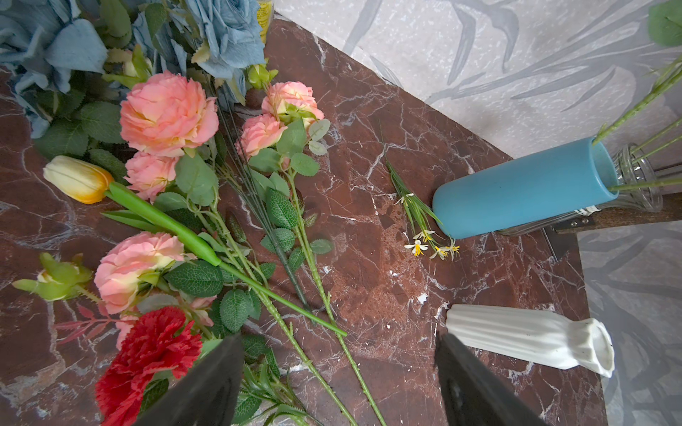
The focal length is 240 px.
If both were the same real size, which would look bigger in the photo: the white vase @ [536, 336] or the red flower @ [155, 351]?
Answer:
the red flower
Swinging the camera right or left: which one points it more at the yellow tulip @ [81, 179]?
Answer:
left
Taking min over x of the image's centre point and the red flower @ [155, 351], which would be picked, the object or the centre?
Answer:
the object
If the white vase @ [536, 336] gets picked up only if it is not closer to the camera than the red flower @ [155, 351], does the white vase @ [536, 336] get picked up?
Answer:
yes
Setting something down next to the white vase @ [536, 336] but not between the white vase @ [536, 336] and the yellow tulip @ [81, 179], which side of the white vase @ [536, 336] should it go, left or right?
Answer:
right
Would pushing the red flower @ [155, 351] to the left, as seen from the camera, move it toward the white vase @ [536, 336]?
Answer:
no
